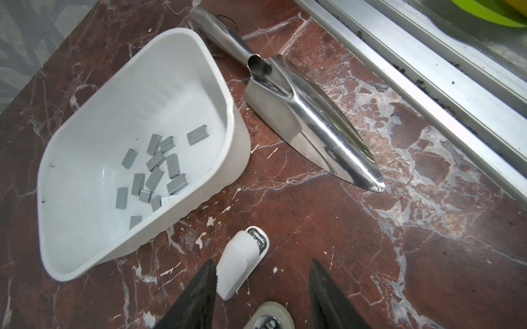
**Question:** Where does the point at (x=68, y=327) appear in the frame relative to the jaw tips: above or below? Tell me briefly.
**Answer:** In the frame, the point at (x=68, y=327) is below the jaw tips.

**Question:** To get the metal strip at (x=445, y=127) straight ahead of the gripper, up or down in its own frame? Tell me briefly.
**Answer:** It's up in the gripper's frame.

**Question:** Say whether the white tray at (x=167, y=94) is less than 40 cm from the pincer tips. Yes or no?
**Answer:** yes

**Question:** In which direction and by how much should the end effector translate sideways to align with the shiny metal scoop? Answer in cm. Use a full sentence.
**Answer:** The left/right gap between the gripper fingers and the shiny metal scoop measures 2.5 cm right.

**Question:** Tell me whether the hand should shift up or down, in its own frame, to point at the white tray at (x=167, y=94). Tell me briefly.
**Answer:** Move up.

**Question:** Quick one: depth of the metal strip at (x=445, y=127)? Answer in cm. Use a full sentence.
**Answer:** The distance from the camera to the metal strip at (x=445, y=127) is 15.1 cm.

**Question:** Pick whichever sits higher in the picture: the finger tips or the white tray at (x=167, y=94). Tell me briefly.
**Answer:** The white tray at (x=167, y=94) is higher in the picture.

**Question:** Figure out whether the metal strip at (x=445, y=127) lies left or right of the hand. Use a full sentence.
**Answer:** For alignment with the metal strip at (x=445, y=127), the direction of travel is right.

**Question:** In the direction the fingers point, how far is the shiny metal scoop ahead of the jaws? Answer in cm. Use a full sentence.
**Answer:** The axial distance from the jaws to the shiny metal scoop is 12.2 cm.

